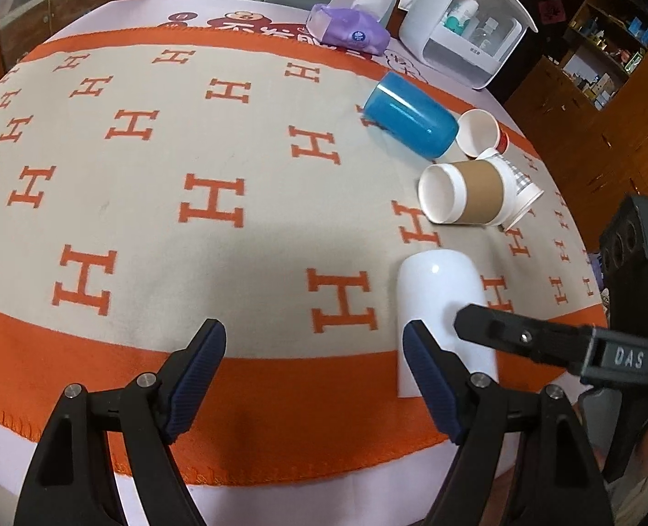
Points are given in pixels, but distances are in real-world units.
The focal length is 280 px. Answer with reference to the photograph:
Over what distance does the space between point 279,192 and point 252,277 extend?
0.244 ft

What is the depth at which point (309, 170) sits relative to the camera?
23.6 centimetres

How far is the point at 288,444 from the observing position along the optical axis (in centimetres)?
14.1

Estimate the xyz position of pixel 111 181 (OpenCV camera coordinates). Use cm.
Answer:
(-16.5, -6.1, 16.7)

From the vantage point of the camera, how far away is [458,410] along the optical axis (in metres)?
0.07

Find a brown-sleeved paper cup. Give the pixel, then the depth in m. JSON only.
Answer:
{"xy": [465, 192], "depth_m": 0.218}

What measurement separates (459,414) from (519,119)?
2.59 meters

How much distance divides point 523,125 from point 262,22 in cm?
228.0

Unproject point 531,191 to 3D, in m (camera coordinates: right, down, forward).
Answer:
(0.241, -0.079, 0.254)

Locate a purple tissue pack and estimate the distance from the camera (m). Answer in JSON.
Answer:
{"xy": [349, 32], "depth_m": 0.380}

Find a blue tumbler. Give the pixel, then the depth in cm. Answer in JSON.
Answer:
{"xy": [409, 114], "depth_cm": 26.9}

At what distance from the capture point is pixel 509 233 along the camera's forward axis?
0.31 m

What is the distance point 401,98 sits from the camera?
26.1cm

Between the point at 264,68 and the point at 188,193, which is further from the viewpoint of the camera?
the point at 264,68

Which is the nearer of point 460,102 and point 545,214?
point 545,214

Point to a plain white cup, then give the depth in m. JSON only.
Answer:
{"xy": [441, 309], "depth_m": 0.162}

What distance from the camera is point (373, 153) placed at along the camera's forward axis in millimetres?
278

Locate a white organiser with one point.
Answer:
[465,20]

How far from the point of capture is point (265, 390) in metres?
0.15

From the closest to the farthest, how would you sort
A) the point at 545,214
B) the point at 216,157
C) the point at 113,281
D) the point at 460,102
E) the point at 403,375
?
the point at 113,281
the point at 403,375
the point at 216,157
the point at 545,214
the point at 460,102

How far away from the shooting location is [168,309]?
15.1cm

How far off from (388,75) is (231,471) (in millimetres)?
373
